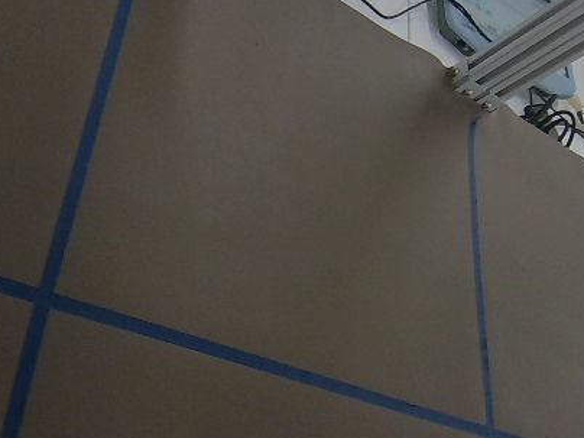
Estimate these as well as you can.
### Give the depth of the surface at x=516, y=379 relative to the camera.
0.644m.

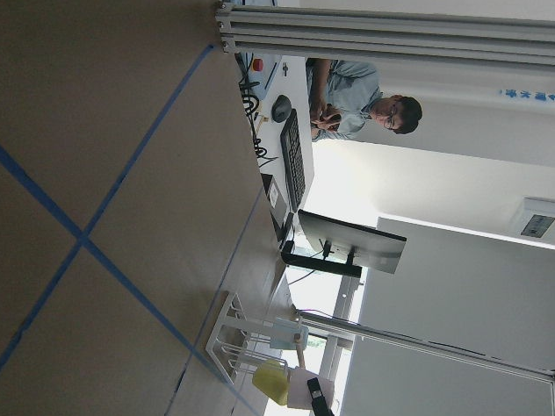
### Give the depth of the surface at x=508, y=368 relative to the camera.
1.350m.

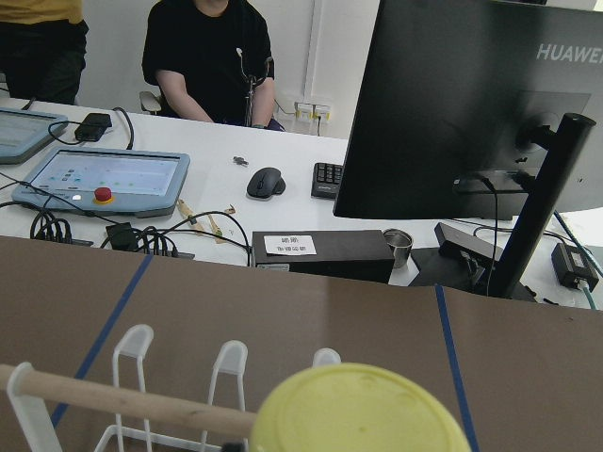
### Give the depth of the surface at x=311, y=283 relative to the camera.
0.583m.

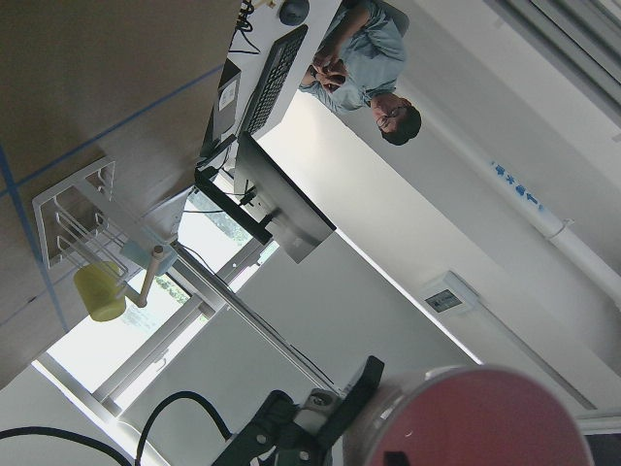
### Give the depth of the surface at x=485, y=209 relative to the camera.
2.448m.

